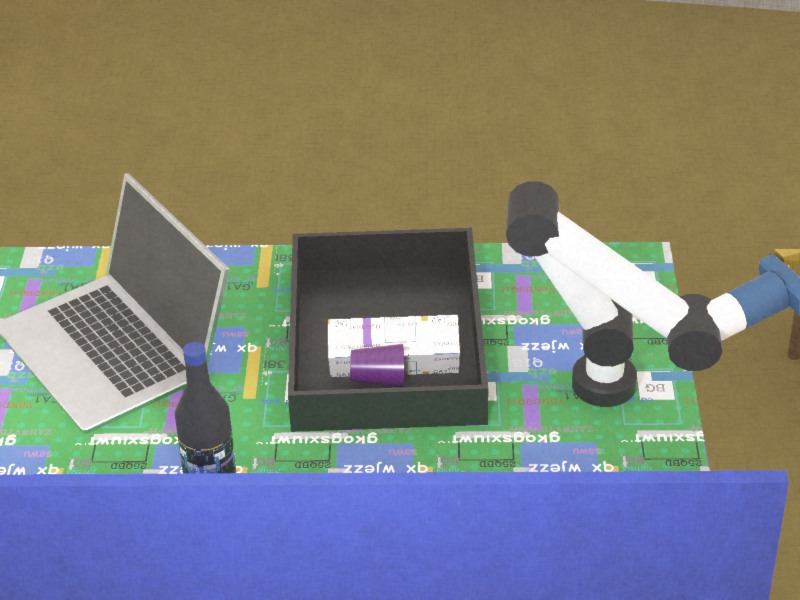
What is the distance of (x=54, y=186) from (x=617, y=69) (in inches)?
59.82

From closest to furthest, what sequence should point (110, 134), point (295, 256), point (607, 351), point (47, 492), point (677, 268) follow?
point (47, 492) < point (607, 351) < point (295, 256) < point (677, 268) < point (110, 134)

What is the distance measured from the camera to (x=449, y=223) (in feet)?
13.609

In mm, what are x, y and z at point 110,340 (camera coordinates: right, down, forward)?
(-466, 65, 2803)

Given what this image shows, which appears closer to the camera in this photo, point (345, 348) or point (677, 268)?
point (345, 348)

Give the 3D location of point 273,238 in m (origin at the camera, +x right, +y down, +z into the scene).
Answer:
(-0.299, -0.145, 4.116)

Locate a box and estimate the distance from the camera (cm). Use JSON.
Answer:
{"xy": [415, 334], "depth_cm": 270.0}

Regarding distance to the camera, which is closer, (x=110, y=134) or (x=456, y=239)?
(x=456, y=239)

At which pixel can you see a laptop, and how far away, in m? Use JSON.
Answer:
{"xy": [125, 318], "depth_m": 2.846}

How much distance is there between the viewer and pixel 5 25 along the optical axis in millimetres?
4908

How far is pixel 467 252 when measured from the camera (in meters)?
2.907

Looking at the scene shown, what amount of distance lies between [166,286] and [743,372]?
145.8 centimetres

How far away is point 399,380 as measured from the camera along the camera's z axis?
103.44 inches

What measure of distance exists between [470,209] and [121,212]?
146.5cm

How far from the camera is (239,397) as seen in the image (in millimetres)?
2711

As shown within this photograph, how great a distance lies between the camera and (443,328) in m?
2.705

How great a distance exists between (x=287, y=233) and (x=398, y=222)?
26.6 cm

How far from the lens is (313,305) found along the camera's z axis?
287.7 cm

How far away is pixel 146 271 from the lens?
282.8cm
